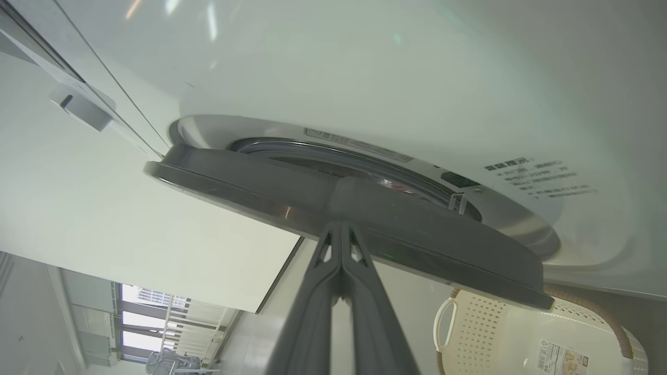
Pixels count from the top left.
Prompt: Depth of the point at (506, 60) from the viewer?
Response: Roughly 3.0 inches.

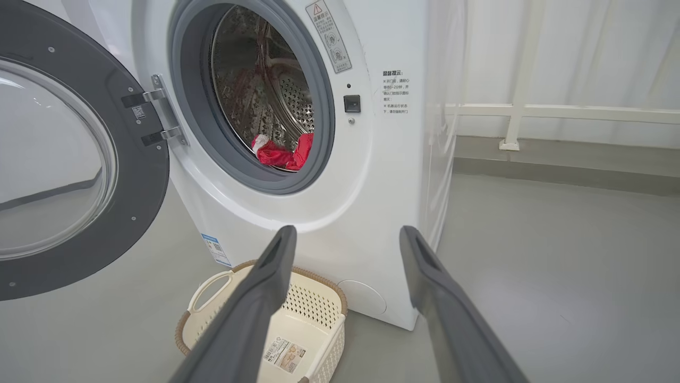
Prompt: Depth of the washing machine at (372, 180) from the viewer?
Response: Roughly 14.8 inches.

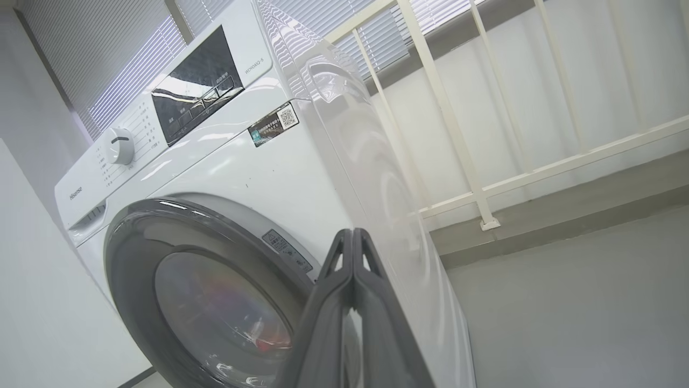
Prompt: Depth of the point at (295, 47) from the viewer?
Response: Roughly 12.8 inches.

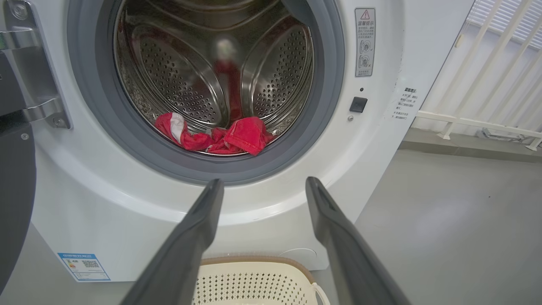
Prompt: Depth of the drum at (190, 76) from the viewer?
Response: Roughly 22.8 inches.

